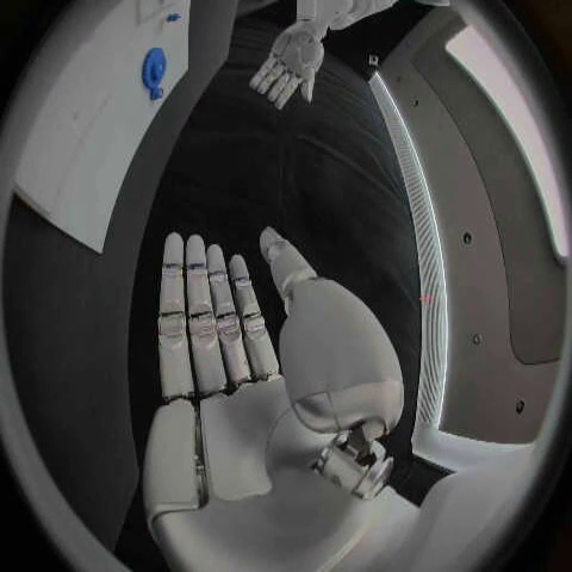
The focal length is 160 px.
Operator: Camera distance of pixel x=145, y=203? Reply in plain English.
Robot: In this image, the depth of pixel x=145, y=203 is roughly 25.8 cm.
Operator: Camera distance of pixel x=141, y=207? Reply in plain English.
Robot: In this image, the depth of pixel x=141, y=207 is roughly 24.3 cm.
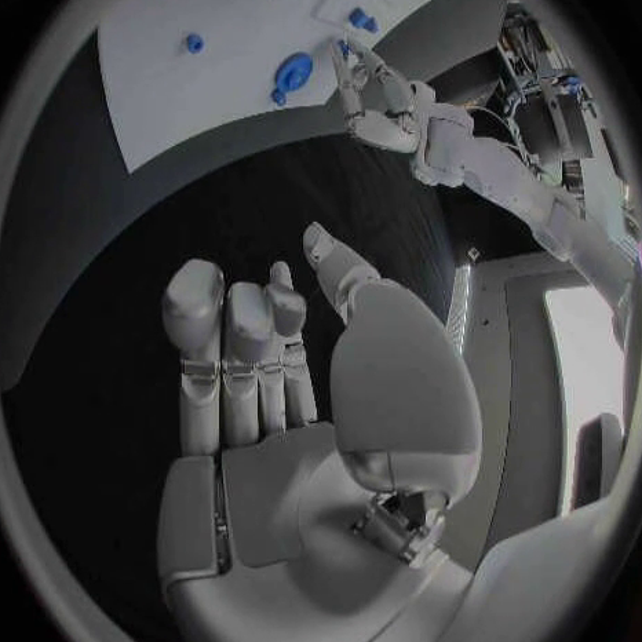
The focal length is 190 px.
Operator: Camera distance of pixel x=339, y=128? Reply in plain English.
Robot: In this image, the depth of pixel x=339, y=128 is roughly 50.0 cm.
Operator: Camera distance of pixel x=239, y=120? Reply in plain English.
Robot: In this image, the depth of pixel x=239, y=120 is roughly 21.4 cm.
